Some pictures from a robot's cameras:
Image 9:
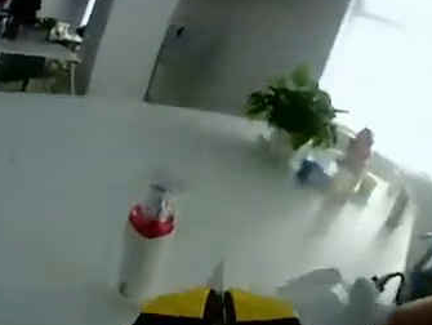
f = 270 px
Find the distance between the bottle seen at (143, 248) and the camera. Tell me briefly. Maybe 24.2 cm.
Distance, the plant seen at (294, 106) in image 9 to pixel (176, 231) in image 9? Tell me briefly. It's about 71.4 cm.
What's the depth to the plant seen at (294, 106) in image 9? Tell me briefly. 97.1 cm, roughly.
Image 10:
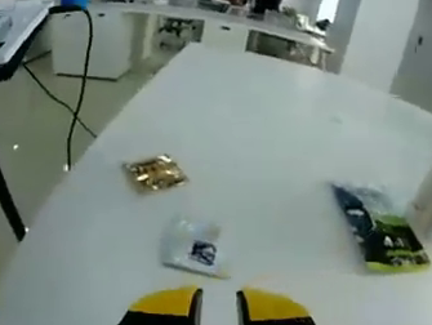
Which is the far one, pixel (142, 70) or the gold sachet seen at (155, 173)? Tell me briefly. Pixel (142, 70) sits farther back.
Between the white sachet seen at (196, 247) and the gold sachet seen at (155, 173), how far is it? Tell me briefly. roughly 11.3 cm
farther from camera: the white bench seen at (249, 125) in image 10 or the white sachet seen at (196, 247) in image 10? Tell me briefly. The white bench is further.
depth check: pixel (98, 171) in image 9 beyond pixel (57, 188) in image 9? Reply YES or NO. YES
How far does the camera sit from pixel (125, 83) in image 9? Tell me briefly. 266.8 cm or so.
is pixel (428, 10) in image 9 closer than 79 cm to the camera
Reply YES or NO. NO
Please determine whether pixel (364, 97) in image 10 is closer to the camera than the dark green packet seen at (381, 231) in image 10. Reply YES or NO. NO
